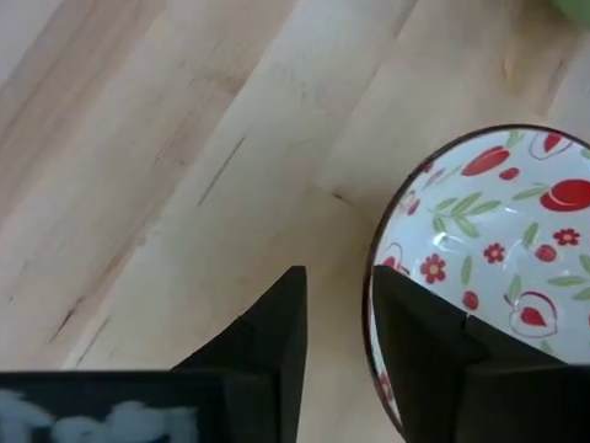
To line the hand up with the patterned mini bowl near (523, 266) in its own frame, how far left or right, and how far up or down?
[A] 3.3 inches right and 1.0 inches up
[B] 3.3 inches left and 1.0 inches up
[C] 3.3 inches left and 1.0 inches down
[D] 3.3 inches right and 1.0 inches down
[D]
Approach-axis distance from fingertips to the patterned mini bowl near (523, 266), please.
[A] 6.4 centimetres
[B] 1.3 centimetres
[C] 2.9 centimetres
[A]
